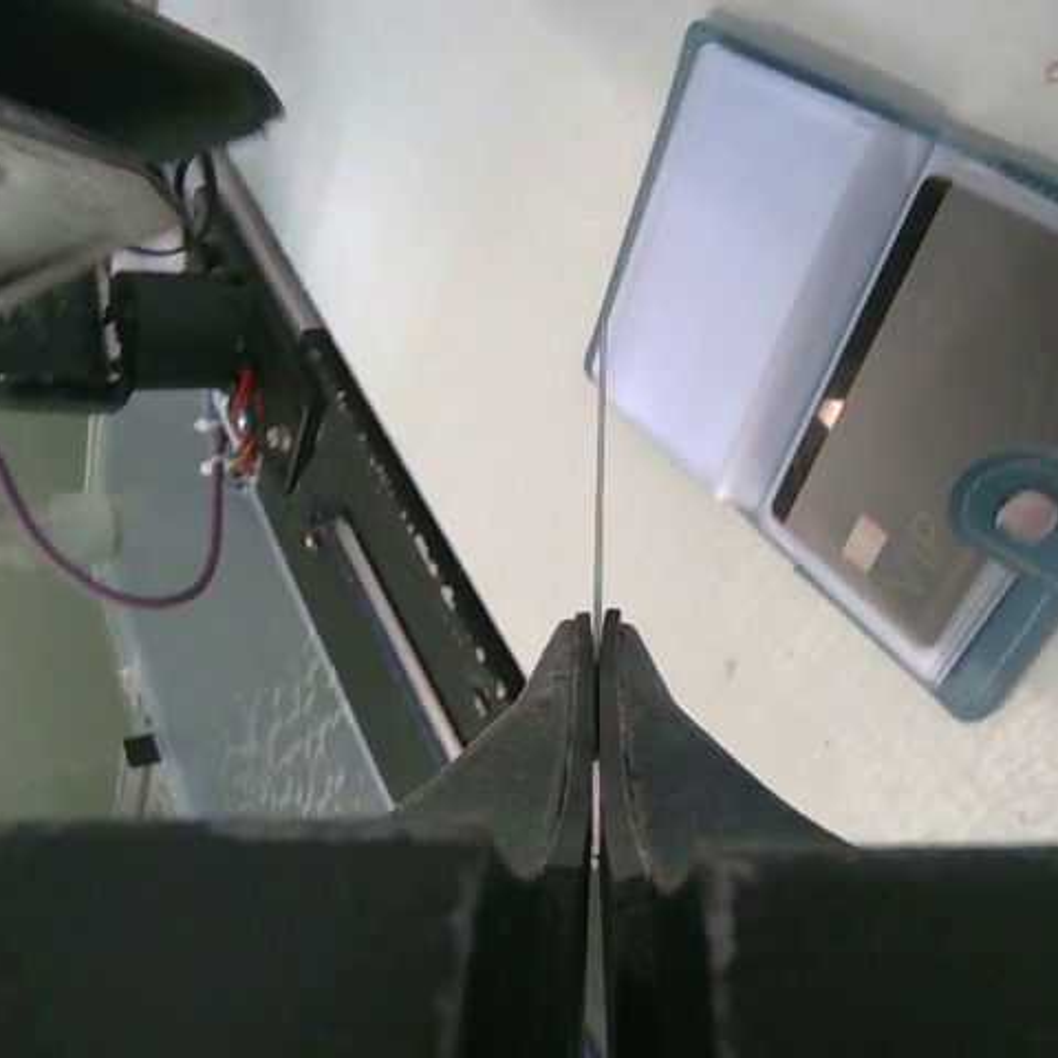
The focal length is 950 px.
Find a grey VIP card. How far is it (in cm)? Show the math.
Location: (1006, 309)
Endpoints: (861, 594), (1044, 227)
Apparent size = √((1044 − 861)² + (594 − 227)²) = 410 px
Physical size ≈ 8.4 cm
Depth = focal length × physical size ÷ apparent size = 950 × 8.4 ÷ 410 = 19.5 cm
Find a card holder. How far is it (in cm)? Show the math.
Location: (796, 265)
Endpoints: (807, 578), (996, 156)
Apparent size = √((996 − 807)² + (578 − 156)²) = 462 px
Physical size ≈ 9.9 cm
Depth = focal length × physical size ÷ apparent size = 950 × 9.9 ÷ 462 = 20.4 cm
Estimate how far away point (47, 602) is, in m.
1.44
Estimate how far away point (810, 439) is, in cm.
22.3
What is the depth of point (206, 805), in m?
0.71
